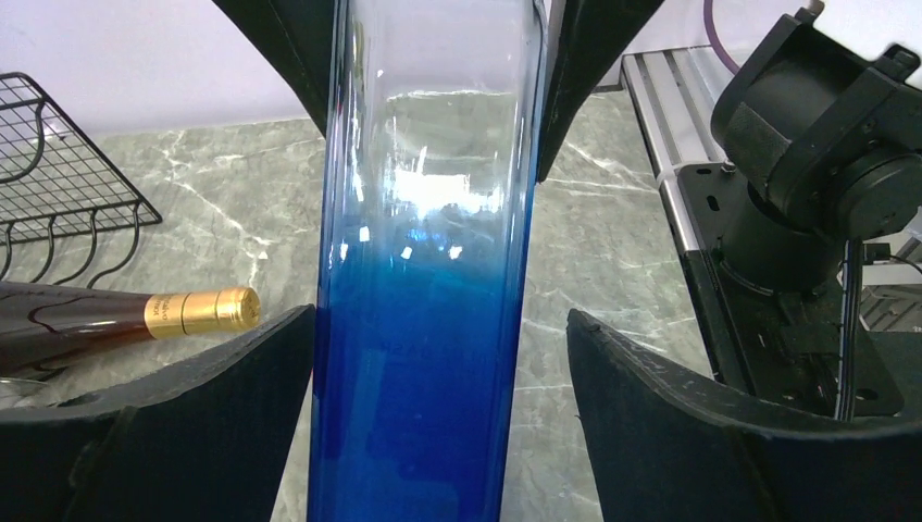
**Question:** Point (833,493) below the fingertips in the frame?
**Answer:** yes

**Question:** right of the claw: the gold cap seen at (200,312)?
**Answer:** no

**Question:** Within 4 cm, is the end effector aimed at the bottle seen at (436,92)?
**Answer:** no

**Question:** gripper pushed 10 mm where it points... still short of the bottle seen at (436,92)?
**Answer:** yes

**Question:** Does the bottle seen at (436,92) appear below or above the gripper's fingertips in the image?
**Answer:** above

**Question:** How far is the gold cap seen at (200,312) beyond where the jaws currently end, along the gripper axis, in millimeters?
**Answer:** about 80 mm

